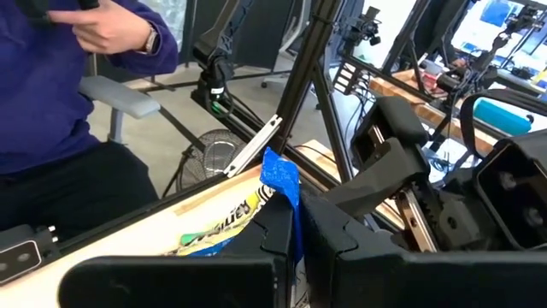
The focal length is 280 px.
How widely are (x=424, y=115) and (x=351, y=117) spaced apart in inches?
16.21

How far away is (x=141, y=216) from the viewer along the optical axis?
40.8cm

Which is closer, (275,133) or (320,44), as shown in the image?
(320,44)

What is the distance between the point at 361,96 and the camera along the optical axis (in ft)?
5.402

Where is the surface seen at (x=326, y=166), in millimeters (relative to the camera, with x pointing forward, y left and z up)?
(652, -126, -32)

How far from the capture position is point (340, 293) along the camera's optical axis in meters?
0.063

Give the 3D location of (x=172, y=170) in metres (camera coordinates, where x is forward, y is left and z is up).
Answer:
(1.762, 0.634, -0.113)

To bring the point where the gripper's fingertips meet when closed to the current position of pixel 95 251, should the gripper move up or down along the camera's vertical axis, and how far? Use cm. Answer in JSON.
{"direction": "down", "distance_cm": 10.6}

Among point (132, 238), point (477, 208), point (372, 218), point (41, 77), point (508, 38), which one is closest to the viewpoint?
point (477, 208)

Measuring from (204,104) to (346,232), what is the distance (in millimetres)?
671

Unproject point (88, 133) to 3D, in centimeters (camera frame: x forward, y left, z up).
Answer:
(73.7, 49.1, 5.3)

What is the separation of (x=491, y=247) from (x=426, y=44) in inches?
92.59

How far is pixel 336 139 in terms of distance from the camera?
1.596 feet

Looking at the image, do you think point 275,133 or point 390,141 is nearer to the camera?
point 390,141

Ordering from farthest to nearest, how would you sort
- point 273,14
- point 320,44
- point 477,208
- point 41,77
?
point 273,14 → point 41,77 → point 320,44 → point 477,208

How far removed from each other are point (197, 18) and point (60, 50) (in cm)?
233.9

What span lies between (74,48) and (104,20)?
200mm

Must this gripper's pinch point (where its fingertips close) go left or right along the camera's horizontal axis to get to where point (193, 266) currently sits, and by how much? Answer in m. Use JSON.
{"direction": "left", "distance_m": 0.020}

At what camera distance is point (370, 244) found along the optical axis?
63 millimetres

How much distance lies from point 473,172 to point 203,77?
622 millimetres

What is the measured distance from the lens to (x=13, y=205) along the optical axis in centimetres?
53.3

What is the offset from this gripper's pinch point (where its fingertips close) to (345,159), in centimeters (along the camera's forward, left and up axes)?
(38.2, -11.9, 0.7)

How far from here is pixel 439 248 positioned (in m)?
0.161

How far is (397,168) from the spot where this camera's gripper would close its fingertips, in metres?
0.085

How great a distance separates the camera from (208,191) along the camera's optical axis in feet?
1.602

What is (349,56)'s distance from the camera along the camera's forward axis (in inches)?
65.52

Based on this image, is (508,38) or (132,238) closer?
(132,238)
